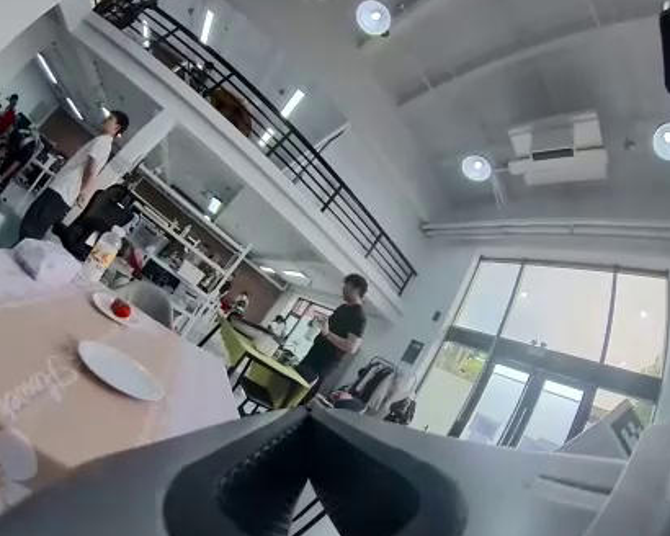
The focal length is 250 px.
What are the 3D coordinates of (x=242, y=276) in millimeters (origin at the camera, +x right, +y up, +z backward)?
(-2010, -180, -5137)

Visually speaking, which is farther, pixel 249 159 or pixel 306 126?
pixel 306 126

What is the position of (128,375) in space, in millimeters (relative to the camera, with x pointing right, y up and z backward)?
(-368, -188, -329)

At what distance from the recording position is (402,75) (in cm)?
384.2

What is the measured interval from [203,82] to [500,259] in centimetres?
606.0

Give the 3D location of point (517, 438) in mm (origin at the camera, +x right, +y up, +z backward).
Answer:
(2557, -2253, -2537)

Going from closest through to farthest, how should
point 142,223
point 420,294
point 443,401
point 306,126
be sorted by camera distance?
point 142,223 < point 443,401 < point 306,126 < point 420,294

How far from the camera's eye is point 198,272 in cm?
307.3

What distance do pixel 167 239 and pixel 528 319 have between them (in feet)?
18.502

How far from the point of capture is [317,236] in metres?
3.931

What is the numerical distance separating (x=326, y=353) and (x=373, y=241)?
3038 millimetres

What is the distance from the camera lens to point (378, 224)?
15.596ft

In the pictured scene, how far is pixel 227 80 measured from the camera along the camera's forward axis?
3.091 m

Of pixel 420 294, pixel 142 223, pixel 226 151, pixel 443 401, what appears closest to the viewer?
pixel 142 223

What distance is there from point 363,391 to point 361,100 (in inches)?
205.81

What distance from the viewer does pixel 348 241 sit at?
418.9cm

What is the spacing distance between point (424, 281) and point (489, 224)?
1.732 meters

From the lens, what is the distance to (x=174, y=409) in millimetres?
353

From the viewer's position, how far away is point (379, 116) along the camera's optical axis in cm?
445.7

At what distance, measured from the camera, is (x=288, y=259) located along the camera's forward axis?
204.91 inches

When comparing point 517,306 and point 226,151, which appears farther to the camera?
point 517,306

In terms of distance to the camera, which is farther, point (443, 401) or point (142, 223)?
point (443, 401)

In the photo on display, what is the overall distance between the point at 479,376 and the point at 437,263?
2.530 meters
